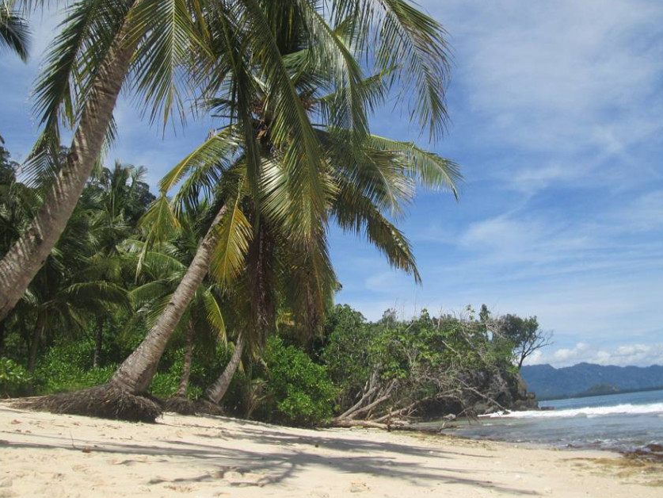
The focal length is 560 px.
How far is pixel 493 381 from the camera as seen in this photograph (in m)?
47.5

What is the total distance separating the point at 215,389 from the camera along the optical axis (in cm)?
1690

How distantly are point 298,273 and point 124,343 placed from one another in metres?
11.0

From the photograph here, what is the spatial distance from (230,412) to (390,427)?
613cm

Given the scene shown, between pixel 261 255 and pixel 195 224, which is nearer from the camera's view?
pixel 261 255

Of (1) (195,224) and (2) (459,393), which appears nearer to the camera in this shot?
(1) (195,224)

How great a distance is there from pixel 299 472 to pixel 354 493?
1.03m

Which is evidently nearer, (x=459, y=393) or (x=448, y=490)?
(x=448, y=490)

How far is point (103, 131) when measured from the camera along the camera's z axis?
601 cm

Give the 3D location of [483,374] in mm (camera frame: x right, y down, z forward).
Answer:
(12460, 10269, 45935)

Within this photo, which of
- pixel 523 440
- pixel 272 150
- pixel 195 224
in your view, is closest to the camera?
pixel 272 150

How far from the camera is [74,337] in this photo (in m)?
20.9

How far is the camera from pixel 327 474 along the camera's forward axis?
5812 mm

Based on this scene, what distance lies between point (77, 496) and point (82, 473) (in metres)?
0.80

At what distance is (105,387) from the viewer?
958 centimetres

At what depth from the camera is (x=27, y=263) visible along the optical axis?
5.58 metres

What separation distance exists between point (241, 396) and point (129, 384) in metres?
9.32

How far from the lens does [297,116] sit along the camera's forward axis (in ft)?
20.9

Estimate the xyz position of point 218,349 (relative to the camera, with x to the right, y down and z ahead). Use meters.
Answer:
(-3.51, 3.11, 17.74)

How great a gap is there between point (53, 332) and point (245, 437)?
13.3 meters

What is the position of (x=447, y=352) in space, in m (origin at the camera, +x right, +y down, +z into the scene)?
(4.29, 3.83, 20.83)

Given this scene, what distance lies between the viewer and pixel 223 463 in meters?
5.48

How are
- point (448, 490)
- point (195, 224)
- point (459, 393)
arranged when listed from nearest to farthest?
point (448, 490) → point (195, 224) → point (459, 393)
